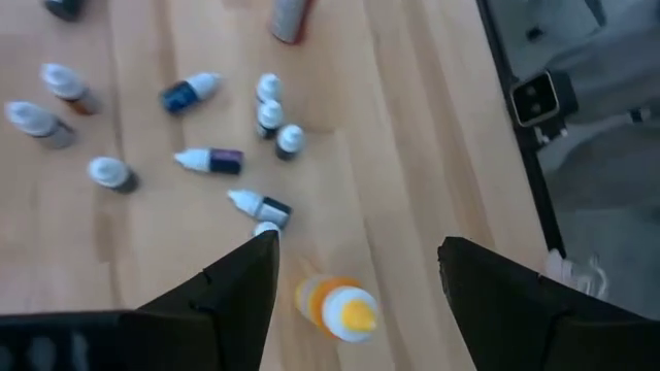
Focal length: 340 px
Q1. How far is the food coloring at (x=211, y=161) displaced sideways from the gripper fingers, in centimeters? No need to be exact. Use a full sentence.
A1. To line the gripper up with the food coloring at (x=211, y=161), it needs to move 10 centimeters left.

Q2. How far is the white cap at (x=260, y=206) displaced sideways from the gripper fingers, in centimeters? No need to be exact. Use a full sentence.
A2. To line the gripper up with the white cap at (x=260, y=206), it needs to move 6 centimeters left.

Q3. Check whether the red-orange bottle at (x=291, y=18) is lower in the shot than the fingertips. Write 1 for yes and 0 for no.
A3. 0.

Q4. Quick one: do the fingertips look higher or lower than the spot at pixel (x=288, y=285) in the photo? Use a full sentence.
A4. The fingertips are higher in the photo.

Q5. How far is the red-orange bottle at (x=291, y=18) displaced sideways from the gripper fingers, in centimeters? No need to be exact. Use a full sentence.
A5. To line the gripper up with the red-orange bottle at (x=291, y=18), it needs to move 4 centimeters left.

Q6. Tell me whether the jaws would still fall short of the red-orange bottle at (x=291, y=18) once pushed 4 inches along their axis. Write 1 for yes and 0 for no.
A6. 1

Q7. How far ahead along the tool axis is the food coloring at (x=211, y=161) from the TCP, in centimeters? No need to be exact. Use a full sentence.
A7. For the fingertips to be even with the food coloring at (x=211, y=161), the arm must advance 14 centimeters.

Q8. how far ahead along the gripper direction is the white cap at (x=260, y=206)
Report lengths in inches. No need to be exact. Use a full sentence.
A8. The approach-axis offset between the TCP and the white cap at (x=260, y=206) is 5 inches.

